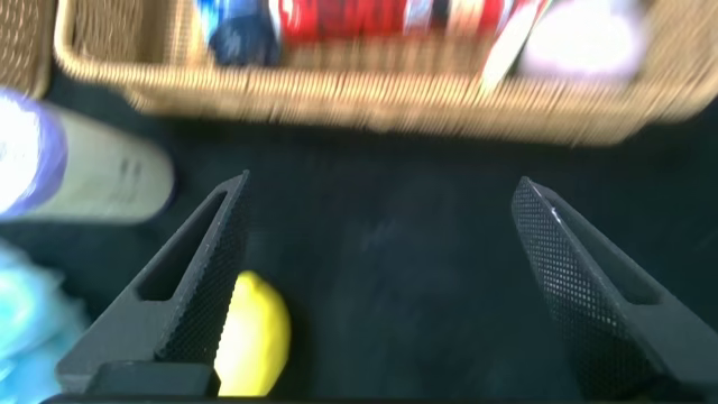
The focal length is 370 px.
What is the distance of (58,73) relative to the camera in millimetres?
305

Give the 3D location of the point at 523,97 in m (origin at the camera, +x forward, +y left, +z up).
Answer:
(0.207, -0.096, 0.062)

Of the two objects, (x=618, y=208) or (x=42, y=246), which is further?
(x=42, y=246)

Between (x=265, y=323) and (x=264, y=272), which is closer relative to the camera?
(x=265, y=323)

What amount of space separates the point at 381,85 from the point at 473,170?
100 mm

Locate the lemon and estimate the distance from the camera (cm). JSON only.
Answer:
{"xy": [252, 336], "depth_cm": 22.5}

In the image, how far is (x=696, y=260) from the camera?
24.8 cm

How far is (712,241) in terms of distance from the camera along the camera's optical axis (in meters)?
0.248

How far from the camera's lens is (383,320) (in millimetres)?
265

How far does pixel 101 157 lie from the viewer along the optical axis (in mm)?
213

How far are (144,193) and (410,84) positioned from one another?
7.71 inches

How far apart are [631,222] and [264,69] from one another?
28.0 cm

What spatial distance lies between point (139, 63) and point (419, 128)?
23.1 cm

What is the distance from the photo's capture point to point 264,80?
0.219m

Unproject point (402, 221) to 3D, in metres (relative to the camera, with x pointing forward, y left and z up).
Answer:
(0.269, -0.034, -0.012)

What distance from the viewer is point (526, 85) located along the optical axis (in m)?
0.206

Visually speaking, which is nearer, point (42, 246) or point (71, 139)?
point (71, 139)

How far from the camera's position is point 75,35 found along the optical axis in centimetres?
24.1
